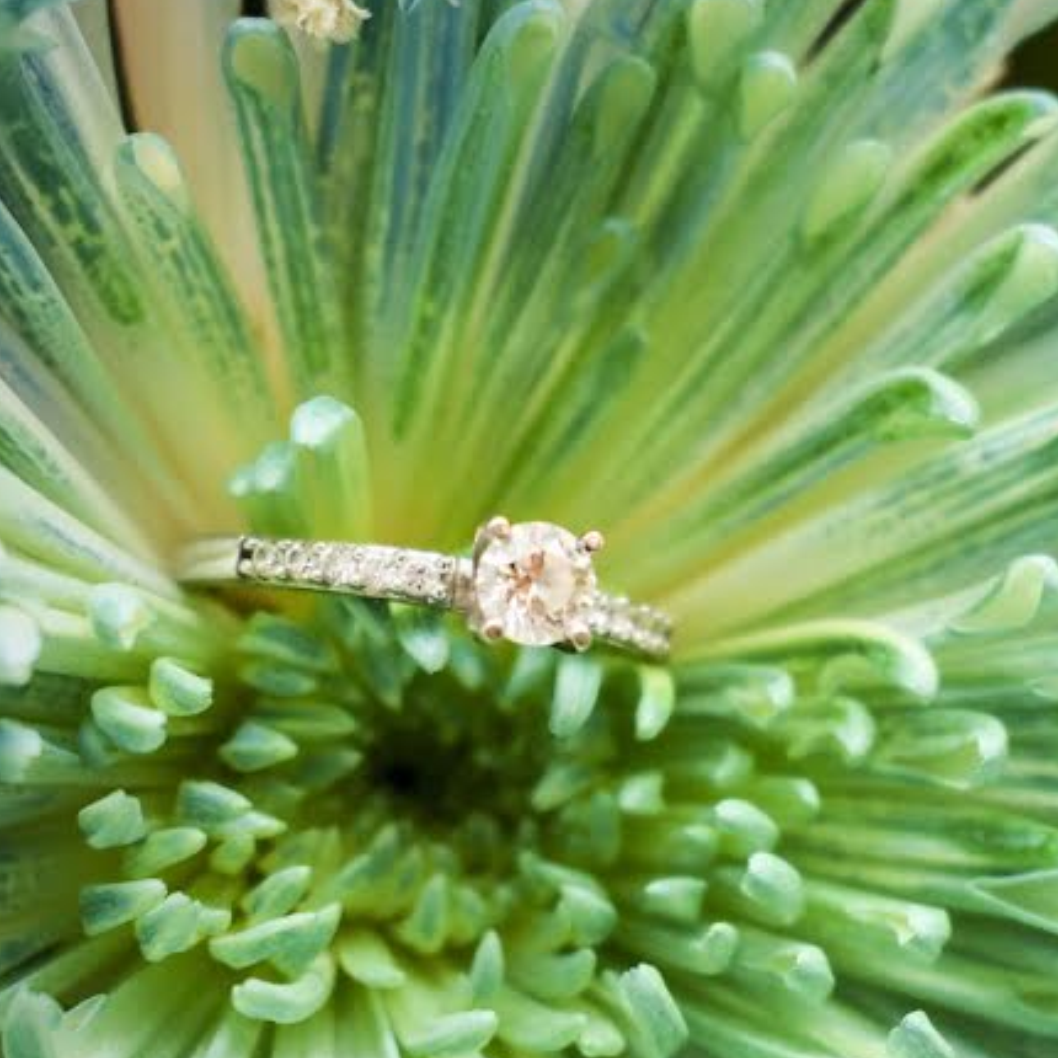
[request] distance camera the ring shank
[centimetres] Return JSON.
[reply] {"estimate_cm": 13.0}
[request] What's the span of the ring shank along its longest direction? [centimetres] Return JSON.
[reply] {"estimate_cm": 1.9}
